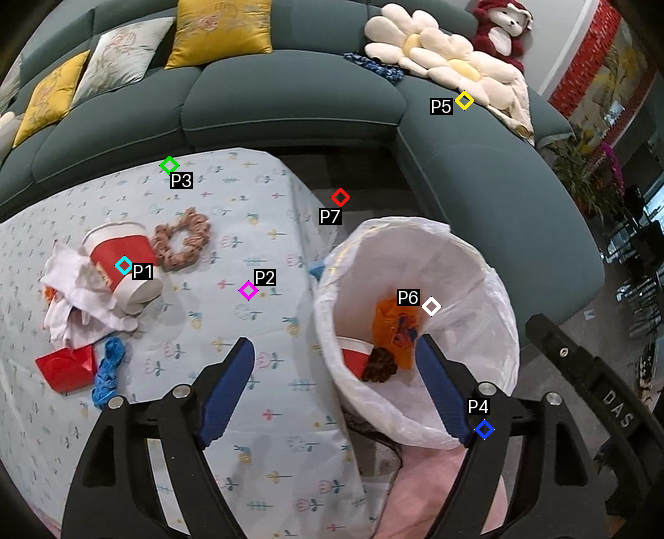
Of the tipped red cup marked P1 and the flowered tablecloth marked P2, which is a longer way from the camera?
The flowered tablecloth

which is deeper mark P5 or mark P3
Mark P5

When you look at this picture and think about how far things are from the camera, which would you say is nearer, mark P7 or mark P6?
Mark P6

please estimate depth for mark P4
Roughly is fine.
~0.06 meters

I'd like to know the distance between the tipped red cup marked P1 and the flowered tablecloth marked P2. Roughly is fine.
~0.13 meters

